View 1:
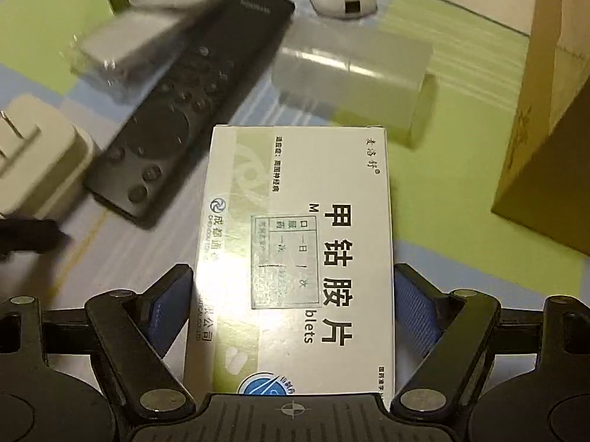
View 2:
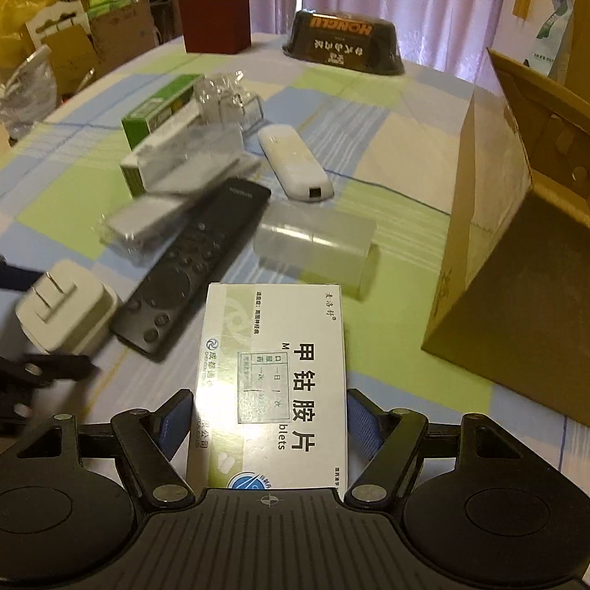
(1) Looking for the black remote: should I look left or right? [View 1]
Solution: left
